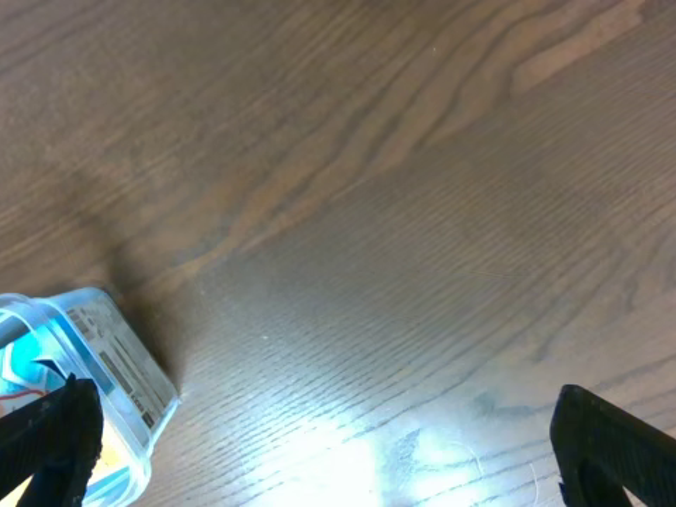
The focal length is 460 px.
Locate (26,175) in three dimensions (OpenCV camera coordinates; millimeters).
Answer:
(-224, -56, 319)

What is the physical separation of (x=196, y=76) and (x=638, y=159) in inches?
12.50

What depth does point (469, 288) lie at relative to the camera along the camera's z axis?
334 mm

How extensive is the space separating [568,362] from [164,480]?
1.046ft

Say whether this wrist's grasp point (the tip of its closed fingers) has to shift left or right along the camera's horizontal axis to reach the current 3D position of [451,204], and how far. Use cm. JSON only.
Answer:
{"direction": "right", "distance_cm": 8.3}

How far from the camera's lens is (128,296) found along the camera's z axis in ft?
1.083

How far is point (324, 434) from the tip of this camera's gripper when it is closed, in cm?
27.0

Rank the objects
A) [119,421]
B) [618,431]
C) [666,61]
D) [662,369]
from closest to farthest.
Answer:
[618,431] → [119,421] → [666,61] → [662,369]

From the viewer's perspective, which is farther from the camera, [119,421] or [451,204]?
[451,204]

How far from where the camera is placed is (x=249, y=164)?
32.1cm

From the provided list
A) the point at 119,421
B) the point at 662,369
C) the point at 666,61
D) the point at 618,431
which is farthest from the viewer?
the point at 662,369

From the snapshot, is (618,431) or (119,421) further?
(119,421)

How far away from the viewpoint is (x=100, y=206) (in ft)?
1.060

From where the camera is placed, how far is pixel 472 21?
0.313m

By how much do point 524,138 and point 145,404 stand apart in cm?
30.8

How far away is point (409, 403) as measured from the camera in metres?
0.343

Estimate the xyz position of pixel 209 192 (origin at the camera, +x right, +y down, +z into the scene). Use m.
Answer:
(-0.092, -0.044, 0.323)

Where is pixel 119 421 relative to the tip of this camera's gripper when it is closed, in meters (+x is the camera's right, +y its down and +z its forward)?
(-0.121, 0.061, 0.159)

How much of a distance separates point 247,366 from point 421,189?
0.595ft

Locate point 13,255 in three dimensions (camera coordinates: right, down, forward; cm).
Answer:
(-23.8, 0.2, 32.5)

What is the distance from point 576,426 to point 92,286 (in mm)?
330

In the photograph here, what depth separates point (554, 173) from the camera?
1.072 ft

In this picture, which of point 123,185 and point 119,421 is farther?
point 123,185

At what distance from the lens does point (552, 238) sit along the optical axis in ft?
1.089

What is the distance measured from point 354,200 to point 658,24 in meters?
0.241

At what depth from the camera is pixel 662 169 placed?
32.8 centimetres

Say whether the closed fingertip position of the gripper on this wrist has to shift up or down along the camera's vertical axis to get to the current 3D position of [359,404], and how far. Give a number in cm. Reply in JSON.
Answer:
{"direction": "down", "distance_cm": 7.9}
